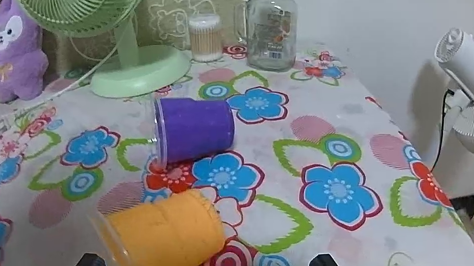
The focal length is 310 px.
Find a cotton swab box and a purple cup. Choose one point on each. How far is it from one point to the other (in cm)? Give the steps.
Cotton swab box: pixel (207, 38), depth ~ 48.5 cm
Purple cup: pixel (197, 130), depth ~ 28.7 cm
Gap in the image plane ~ 19.2 cm
Depth gap = 48.5 - 28.7 = 19.8 cm
Total distance = sqrt(gap in the image plane**2 + depth gap**2) = sqrt(19.2**2 + 19.8**2) = 27.6 cm
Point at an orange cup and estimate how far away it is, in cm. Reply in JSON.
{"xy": [167, 240], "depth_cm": 19.0}
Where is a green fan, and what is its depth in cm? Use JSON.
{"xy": [109, 0], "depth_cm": 31.9}
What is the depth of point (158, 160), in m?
0.33
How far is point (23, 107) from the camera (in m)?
0.48
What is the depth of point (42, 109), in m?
0.46
